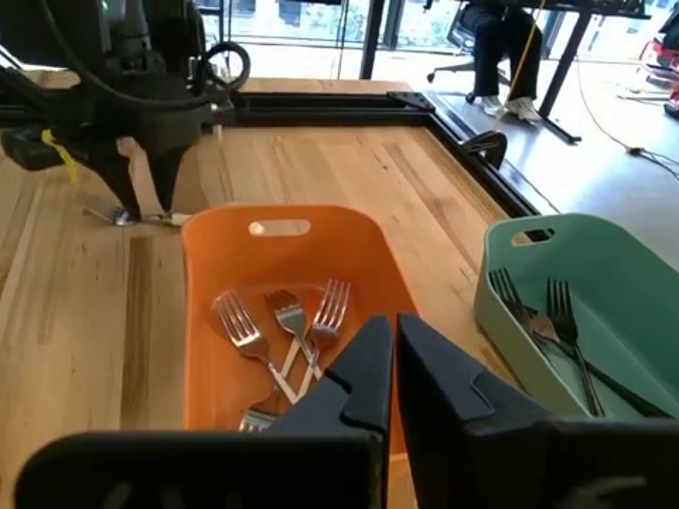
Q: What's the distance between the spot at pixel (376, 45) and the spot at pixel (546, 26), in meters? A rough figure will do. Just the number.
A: 1.4
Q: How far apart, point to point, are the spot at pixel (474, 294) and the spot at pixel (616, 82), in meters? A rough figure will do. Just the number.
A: 4.2
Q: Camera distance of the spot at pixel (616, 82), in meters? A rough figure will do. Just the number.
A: 3.7
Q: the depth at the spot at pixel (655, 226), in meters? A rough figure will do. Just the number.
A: 2.3
